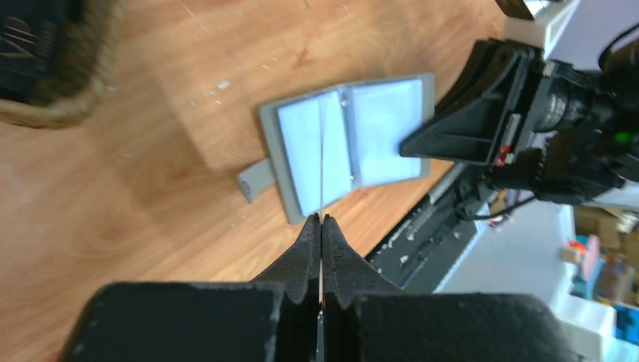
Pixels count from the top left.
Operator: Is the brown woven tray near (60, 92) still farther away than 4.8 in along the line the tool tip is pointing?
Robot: Nope
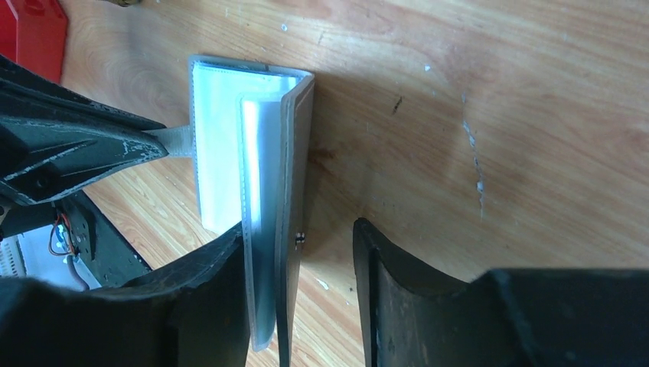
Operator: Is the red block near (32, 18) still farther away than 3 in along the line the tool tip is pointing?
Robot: Yep
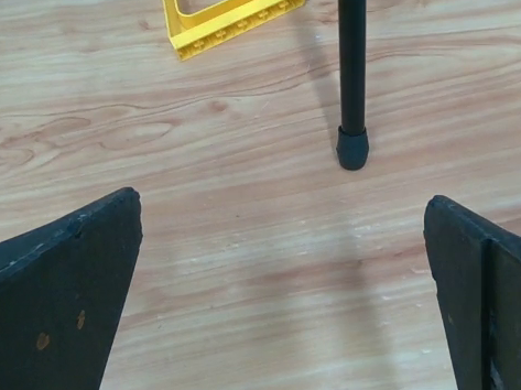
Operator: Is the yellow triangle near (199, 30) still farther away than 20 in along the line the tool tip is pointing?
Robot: Nope
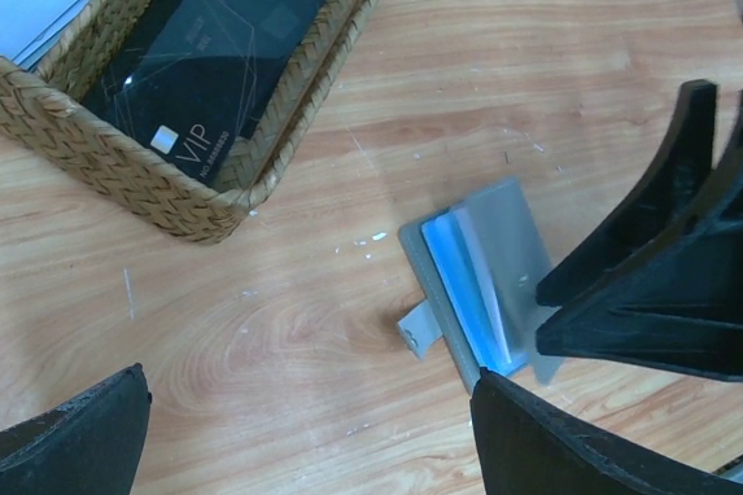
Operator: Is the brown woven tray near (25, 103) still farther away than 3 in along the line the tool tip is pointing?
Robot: Yep
